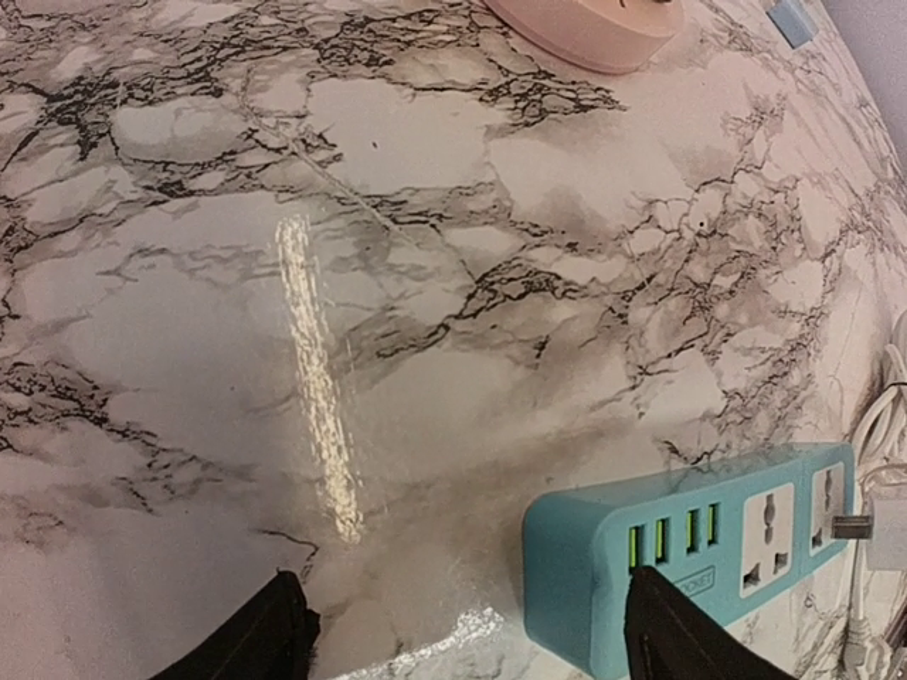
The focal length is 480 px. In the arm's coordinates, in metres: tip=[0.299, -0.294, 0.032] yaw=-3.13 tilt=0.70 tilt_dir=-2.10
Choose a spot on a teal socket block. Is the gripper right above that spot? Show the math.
Teal socket block: at (678, 520)
Going straight down, the gripper lands at: (427, 567)
Offset right in the picture ≈ 0.059 m
Offset up in the picture ≈ 0.010 m
Picture right, in the arm's axes = (cos(yaw), sin(yaw)) = (cos(-3.13), sin(-3.13)) = (-1.000, -0.012)
Picture up, in the arm's axes = (-sin(yaw), cos(yaw)) = (0.012, -1.000)
Move = offset right · picture right + offset up · picture up = 0.059 · (-1.000, -0.012) + 0.010 · (0.012, -1.000) = (-0.059, -0.011) m
New position = tip + move = (0.299, -0.294) + (-0.059, -0.011) = (0.240, -0.305) m
Distance to move = √((-0.059)² + (-0.011)²) = 0.060 m
Lined up (within 0.02 m)? 0.060 ≥ 0.02, so no
